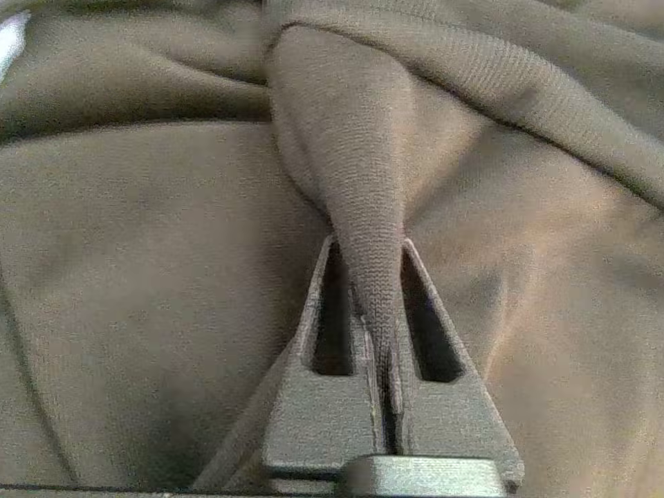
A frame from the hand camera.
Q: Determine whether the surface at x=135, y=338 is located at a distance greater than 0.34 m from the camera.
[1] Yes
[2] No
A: 2
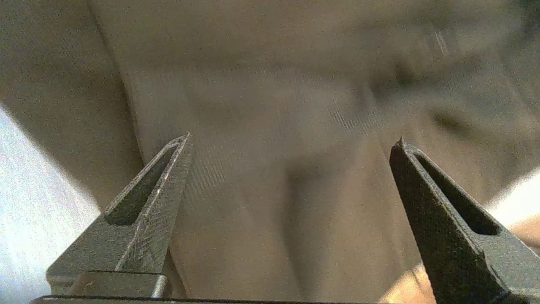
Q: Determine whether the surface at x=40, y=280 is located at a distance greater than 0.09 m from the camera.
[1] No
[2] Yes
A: 2
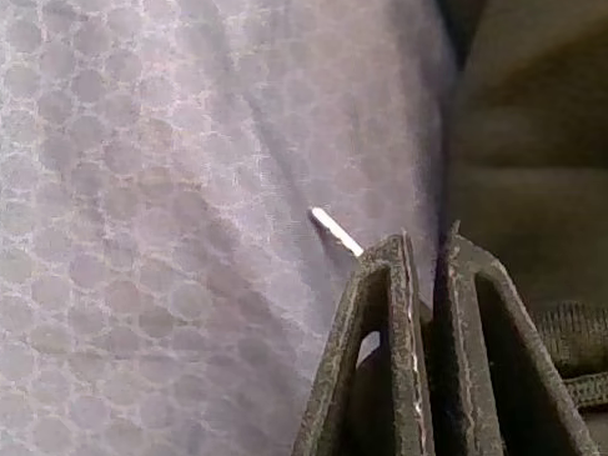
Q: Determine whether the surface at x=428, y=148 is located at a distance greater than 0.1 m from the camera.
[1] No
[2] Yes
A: 2
